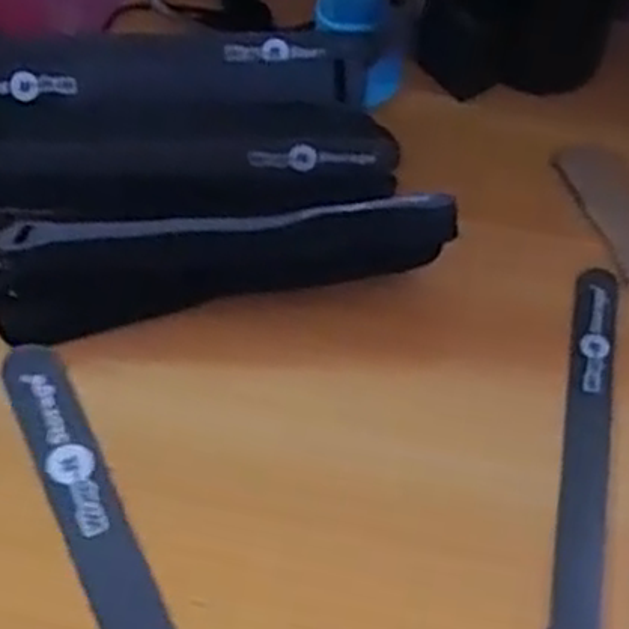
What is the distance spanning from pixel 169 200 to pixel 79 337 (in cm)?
7.9

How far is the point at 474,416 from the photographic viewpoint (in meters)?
0.459

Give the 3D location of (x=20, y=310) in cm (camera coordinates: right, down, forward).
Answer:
(-13.9, -0.2, 47.8)

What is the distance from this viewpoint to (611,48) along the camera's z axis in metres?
0.624

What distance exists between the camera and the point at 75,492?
0.307 meters

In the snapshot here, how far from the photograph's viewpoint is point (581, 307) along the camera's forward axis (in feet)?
1.592

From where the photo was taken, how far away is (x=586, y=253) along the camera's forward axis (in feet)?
1.656

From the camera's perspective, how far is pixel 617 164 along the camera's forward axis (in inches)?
21.41

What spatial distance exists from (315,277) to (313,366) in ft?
0.144

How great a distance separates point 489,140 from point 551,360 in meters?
0.147

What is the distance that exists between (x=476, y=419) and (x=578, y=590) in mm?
93

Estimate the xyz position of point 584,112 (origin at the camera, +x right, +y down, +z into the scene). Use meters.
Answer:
(0.153, -0.115, 0.578)

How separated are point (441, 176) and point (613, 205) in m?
0.090

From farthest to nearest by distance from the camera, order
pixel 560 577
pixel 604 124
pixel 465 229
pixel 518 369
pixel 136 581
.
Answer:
1. pixel 604 124
2. pixel 465 229
3. pixel 518 369
4. pixel 560 577
5. pixel 136 581

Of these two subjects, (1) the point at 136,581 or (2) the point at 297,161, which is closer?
(1) the point at 136,581

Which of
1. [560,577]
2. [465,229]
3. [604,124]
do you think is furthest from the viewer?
[604,124]

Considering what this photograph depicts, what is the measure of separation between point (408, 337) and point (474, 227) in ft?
0.239

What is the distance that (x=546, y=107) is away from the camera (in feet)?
1.907

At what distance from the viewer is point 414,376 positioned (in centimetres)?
47.6

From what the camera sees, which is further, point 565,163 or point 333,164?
point 565,163

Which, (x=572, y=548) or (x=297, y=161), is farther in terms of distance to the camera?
(x=297, y=161)

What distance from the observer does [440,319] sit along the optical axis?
0.490 meters

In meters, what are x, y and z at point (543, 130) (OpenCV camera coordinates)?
(0.127, -0.102, 0.565)
